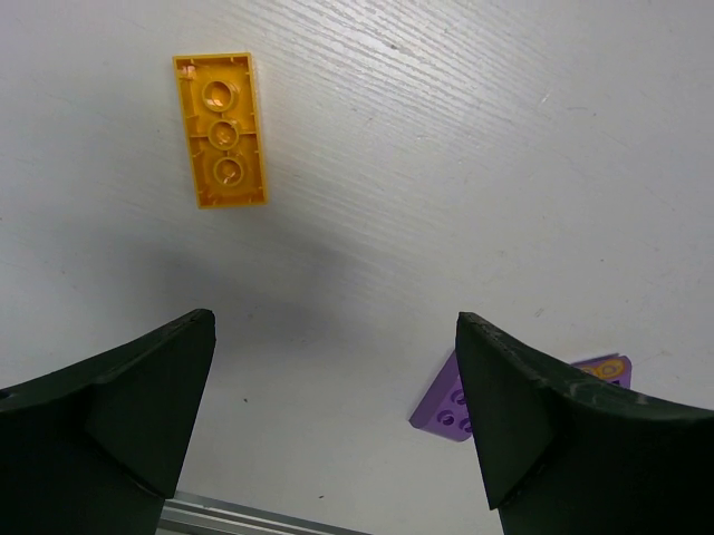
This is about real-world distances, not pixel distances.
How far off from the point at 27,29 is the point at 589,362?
348 millimetres

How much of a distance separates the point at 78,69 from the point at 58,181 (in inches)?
2.07

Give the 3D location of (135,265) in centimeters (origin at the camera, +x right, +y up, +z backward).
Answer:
(-11.1, 0.3, -22.7)

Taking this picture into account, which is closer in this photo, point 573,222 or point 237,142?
point 237,142

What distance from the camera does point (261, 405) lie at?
267 millimetres

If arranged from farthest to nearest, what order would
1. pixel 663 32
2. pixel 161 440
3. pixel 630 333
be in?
pixel 630 333 → pixel 663 32 → pixel 161 440

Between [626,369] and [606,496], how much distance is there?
0.25m

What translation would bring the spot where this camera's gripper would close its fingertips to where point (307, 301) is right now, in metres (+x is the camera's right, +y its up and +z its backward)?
(-0.018, 0.000, -0.096)

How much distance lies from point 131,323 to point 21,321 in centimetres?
5.6

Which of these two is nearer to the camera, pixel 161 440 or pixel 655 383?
pixel 161 440

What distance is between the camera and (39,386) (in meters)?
0.08

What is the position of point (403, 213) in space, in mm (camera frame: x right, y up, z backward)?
(29, 31, -233)

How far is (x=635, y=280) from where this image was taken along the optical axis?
26.5cm

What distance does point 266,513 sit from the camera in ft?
0.98

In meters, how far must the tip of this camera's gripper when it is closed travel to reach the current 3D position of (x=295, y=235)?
0.09

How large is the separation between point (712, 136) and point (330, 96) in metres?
0.21

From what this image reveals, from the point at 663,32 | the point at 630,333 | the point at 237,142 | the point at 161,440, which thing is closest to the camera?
the point at 161,440

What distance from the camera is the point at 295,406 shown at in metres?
0.27

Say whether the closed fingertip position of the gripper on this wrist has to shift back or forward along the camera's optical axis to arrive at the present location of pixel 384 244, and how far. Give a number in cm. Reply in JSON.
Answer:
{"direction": "forward", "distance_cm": 8.9}

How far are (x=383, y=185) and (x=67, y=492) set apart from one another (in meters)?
0.19

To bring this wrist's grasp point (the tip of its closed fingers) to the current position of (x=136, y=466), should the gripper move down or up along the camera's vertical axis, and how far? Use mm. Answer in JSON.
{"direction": "down", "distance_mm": 27}

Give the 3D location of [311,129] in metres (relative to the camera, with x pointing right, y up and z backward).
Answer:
(-0.018, 0.069, -0.213)

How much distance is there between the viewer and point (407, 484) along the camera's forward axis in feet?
1.00

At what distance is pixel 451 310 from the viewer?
0.26m

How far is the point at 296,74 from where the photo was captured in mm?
203

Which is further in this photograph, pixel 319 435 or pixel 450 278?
pixel 319 435

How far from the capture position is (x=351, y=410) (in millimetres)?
276
